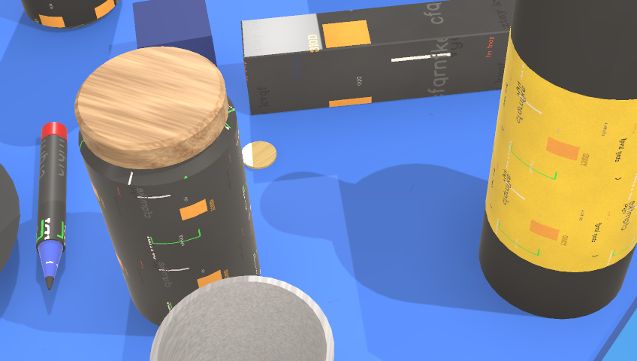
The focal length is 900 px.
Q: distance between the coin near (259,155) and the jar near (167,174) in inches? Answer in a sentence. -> I get 6.6 in.
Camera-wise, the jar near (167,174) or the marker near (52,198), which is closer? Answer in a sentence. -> The closer one is the jar.
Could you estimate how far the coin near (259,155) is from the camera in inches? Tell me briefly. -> Roughly 21.1 in from the viewpoint.
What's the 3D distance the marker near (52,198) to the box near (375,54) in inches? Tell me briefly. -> Close to 8.0 in.
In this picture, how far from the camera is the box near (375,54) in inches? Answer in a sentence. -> The camera is 21.1 in from the box near (375,54).
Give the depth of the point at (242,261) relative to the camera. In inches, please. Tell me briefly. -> About 17.2 in from the camera.
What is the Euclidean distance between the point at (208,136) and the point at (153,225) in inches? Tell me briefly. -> Roughly 1.9 in in a straight line.
